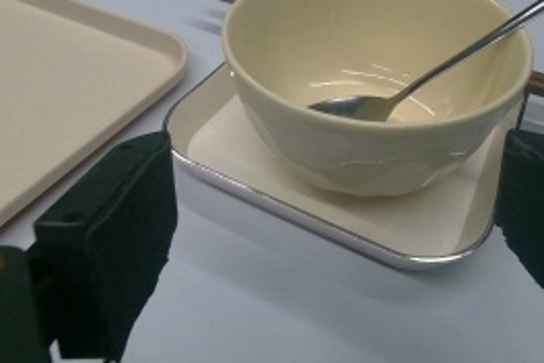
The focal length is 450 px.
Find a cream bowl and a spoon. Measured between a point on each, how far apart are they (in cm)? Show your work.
Cream bowl: pixel (336, 31), depth ≈ 23.2 cm
Spoon: pixel (367, 108), depth ≈ 20.9 cm
Difference across the image ≈ 4.2 cm
Depth difference = 23.2 − 20.9 = 2.3 cm
Total distance = √(difference across the image² + depth difference²) = √(4.2² + 2.3²) = 4.8 cm
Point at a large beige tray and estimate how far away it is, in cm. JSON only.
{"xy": [9, 75], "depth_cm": 26.1}
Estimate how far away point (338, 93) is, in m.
0.232
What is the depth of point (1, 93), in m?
0.249
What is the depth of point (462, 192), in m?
0.203
